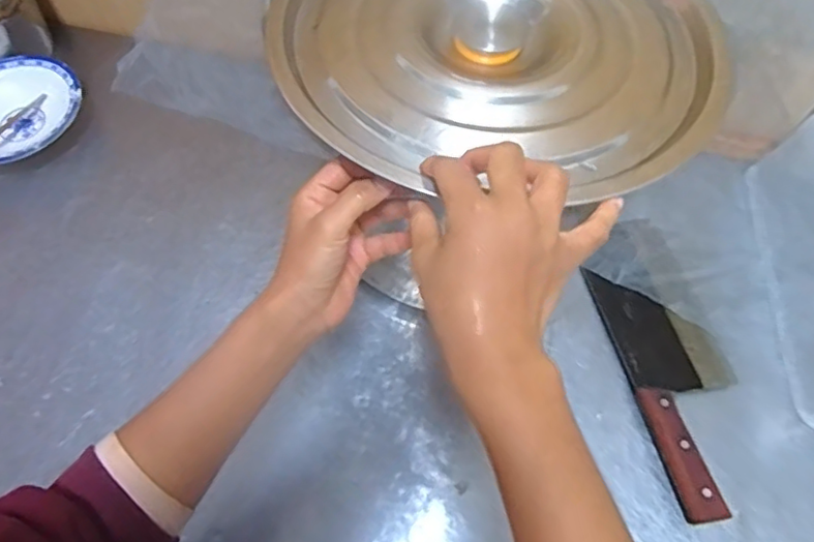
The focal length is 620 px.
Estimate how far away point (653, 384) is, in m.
0.590
